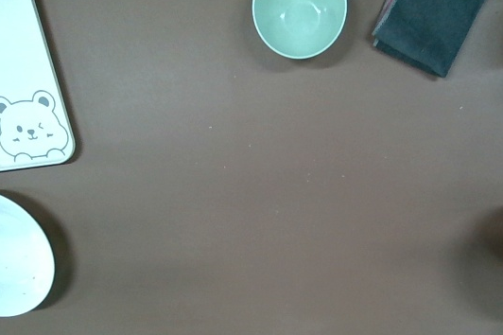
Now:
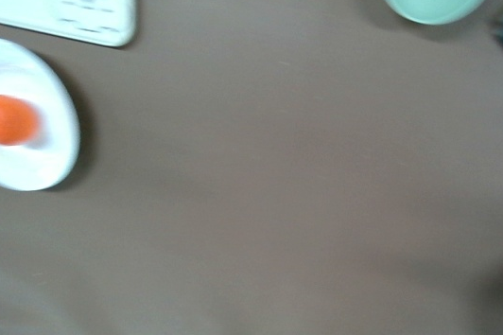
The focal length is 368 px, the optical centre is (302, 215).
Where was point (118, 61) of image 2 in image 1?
[70, 173]
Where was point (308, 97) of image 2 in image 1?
[241, 148]
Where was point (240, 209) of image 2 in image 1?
[217, 265]
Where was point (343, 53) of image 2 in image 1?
[256, 102]
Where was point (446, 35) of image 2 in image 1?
[334, 59]
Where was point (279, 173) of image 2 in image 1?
[239, 221]
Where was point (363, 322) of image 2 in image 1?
[364, 330]
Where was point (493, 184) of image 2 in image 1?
[425, 166]
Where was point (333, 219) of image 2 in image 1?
[300, 245]
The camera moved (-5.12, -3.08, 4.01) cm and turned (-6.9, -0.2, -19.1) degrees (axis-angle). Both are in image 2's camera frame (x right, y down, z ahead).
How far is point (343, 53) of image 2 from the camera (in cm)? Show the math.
Same point in image 1: (256, 102)
Lens distortion: small
Corrected for the turn = (256, 102) rotated by (6.9, 0.2, 19.1) degrees = (304, 43)
Parallax in x = 304 - 343 = -39 px
Pixels from centre = 304 - 302 = 2 px
Depth = (focal length · move right - pixels from centre · move ahead) / parallax = (368 · (-5.12) - 2 · 4.01) / (-39) = (-1884.16 - 8.02) / (-39) = -1892.18 / (-39) = 48.5 cm
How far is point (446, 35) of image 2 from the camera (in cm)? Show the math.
Same point in image 1: (334, 59)
Lens distortion: small
Corrected for the turn = (334, 59) rotated by (6.9, 0.2, 19.1) degrees = (397, 25)
Parallax in x = 397 - 446 = -49 px
Pixels from centre = 397 - 302 = 95 px
Depth = (focal length · move right - pixels from centre · move ahead) / parallax = (368 · (-5.12) - 95 · 4.01) / (-49) = (-1884.16 - 380.95) / (-49) = -2265.11 / (-49) = 46.2 cm
